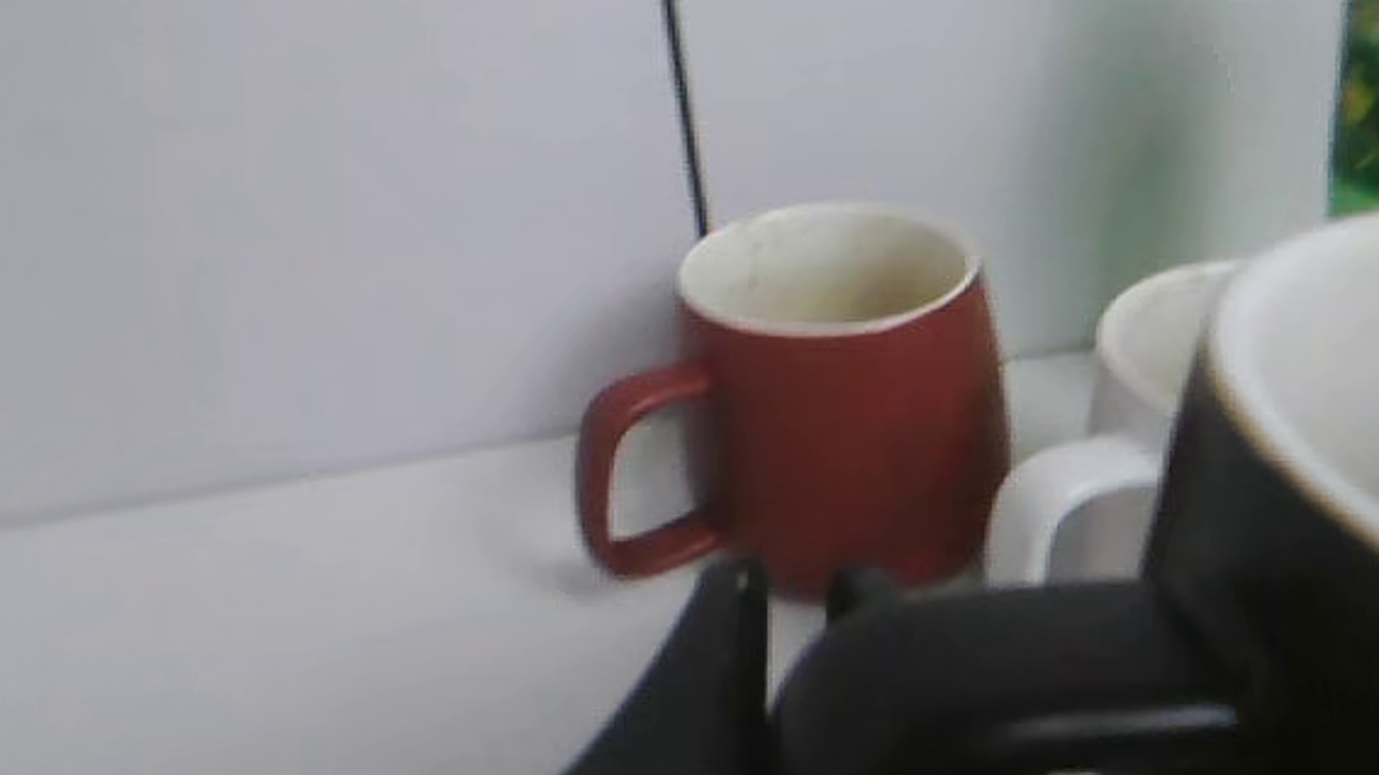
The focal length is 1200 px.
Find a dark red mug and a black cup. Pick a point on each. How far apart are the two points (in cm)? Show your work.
Dark red mug: at (829, 396), depth: about 28.0 cm
Black cup: at (1377, 595), depth: about 6.4 cm
Gap across the image: about 1.8 cm
Depth gap = 28.0 - 6.4 = 21.6 cm
Distance = sqrt(gap across the image^2 + depth gap^2) = sqrt(1.8^2 + 21.6^2) = 21.7 cm
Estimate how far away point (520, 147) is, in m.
0.356
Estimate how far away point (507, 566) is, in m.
0.338
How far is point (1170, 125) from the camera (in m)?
0.393
